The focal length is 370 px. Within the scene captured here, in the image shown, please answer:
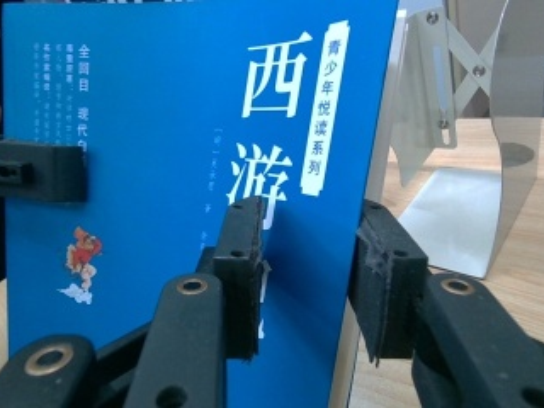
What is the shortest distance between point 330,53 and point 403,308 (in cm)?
6.3

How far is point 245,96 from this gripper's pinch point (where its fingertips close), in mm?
44

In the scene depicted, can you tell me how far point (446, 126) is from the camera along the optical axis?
352 millimetres

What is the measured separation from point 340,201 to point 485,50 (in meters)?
0.29

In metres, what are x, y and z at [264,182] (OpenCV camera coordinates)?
(-0.002, -0.006, 0.110)

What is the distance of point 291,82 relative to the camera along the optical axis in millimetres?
100

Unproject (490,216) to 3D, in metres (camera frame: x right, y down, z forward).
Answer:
(0.175, 0.010, 0.295)

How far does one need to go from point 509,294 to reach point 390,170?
197 millimetres

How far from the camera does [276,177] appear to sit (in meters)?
0.11

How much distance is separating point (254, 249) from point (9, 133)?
0.19 metres

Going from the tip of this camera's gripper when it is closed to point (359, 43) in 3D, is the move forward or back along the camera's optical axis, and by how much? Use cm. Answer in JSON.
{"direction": "back", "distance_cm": 2.3}

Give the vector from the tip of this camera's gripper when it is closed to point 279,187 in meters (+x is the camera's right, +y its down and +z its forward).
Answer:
(-0.007, -0.011, -0.007)

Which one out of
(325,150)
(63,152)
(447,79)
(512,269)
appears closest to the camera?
(325,150)

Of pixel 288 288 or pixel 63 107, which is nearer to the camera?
pixel 288 288

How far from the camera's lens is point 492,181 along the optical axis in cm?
33.1

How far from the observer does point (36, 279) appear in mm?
197

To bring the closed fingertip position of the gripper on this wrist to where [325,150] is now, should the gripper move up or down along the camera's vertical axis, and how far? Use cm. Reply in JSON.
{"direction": "up", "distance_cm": 2.0}

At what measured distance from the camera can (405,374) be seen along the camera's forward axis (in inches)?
8.45

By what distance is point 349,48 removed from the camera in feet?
0.30

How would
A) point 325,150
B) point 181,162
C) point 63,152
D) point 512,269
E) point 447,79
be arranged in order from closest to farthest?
point 325,150, point 181,162, point 63,152, point 512,269, point 447,79

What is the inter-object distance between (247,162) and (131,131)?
0.07 meters

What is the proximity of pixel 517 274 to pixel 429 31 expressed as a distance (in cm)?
20.4

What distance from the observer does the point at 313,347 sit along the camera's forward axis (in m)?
0.10

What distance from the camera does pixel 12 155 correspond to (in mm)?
172

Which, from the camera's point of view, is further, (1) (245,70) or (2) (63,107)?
(2) (63,107)

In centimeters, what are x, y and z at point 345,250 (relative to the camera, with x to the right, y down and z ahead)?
(1.8, 1.2, 9.1)

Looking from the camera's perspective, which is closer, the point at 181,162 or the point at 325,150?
the point at 325,150
